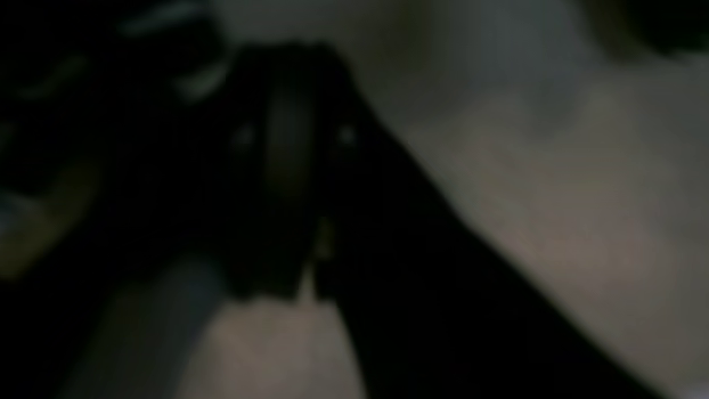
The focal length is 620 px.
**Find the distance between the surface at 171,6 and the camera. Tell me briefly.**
Maybe 60.0 cm.

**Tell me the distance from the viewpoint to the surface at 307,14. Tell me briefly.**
About 64.4 cm.

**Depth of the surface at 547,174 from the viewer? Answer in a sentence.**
I'd estimate 78.9 cm.

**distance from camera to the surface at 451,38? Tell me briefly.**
Looks like 67.2 cm.

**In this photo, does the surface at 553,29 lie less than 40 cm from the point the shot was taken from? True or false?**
false

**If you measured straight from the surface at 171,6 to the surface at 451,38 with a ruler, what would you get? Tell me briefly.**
Best guess: 30.1 cm.

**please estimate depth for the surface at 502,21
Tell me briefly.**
About 66.5 cm.

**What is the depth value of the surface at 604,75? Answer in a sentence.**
That's 71.3 cm.

